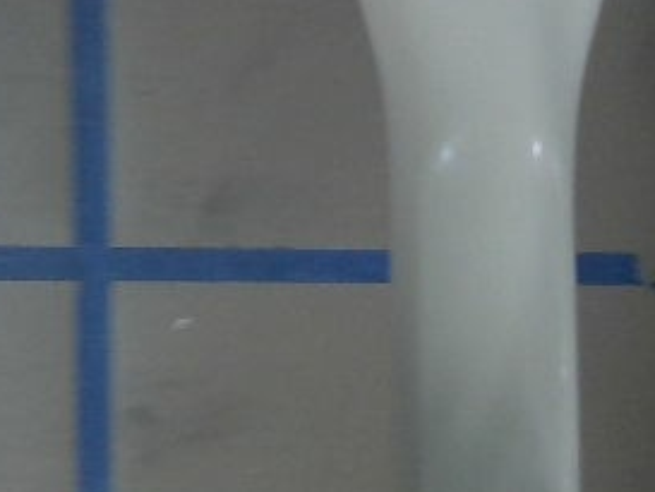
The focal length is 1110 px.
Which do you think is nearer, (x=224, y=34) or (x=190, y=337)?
(x=224, y=34)

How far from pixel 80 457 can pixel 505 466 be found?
0.21 meters

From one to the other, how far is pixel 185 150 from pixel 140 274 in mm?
38

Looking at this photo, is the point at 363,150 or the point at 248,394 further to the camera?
the point at 248,394

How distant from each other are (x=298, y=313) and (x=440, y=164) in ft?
0.57

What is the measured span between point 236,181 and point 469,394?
16.5 centimetres

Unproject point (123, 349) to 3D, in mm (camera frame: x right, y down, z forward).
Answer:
(-57, 29, 319)

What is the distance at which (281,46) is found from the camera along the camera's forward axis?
0.29 m

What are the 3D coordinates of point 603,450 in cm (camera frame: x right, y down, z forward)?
(8.5, 6.3, 34.0)

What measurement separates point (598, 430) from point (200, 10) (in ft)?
0.57

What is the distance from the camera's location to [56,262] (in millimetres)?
308

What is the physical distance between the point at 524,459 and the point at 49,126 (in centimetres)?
18.7

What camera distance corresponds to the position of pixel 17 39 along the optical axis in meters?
0.28

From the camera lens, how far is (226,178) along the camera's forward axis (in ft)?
0.99

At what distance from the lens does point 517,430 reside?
0.15 meters

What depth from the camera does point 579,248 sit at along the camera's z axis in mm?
315

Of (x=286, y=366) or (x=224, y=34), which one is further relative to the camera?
(x=286, y=366)

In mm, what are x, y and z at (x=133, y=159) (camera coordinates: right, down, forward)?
(-51, -23, 298)

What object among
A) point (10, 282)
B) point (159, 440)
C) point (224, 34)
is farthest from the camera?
point (159, 440)

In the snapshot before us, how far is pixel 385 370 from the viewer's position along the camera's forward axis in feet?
1.07

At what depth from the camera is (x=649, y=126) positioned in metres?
0.30

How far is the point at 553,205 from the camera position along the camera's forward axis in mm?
149

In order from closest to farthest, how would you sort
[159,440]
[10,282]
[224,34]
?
1. [224,34]
2. [10,282]
3. [159,440]
